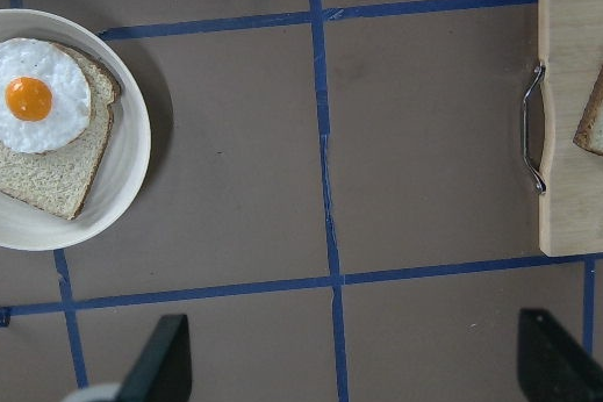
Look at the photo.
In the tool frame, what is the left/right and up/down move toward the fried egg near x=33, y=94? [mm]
left: 232 mm, then up: 55 mm
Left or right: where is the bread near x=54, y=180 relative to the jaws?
left
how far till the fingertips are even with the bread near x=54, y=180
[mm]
290 mm
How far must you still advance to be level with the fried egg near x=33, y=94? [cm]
27.3 cm
